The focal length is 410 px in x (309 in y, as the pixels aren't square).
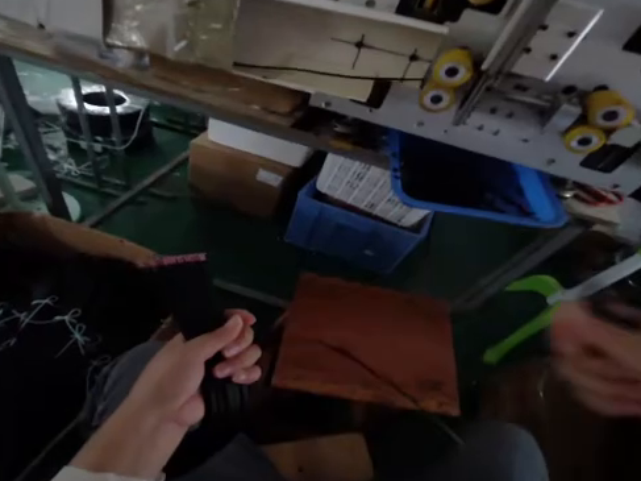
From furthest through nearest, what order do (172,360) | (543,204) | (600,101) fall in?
1. (543,204)
2. (600,101)
3. (172,360)

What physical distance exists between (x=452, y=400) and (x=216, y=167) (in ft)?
3.406

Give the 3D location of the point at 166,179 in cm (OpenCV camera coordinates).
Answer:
(-57.2, -30.3, 154.1)

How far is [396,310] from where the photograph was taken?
0.667 m

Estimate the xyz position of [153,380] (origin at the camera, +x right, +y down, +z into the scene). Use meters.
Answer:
(-0.125, 0.139, 0.319)

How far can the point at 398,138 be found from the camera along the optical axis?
58.0cm

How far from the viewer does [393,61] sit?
442mm

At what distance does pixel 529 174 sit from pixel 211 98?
1.577 ft

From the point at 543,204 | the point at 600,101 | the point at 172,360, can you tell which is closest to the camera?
the point at 172,360

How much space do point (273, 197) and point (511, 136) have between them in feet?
3.050

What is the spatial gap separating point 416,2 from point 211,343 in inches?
18.11

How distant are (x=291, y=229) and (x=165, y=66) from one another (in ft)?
2.675

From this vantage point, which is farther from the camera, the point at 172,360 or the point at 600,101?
the point at 600,101

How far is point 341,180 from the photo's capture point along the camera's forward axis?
113.2 centimetres

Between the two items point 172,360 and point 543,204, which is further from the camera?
point 543,204

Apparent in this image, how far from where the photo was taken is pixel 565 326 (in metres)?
0.235

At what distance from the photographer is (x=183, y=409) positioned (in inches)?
12.71

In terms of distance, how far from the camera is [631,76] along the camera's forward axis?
1.311ft

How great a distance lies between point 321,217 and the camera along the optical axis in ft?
4.277

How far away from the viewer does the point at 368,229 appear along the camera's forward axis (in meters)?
1.263

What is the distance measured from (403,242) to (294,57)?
0.937 m

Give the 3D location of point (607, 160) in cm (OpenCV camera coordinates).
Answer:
(34.5, -12.8, 48.3)
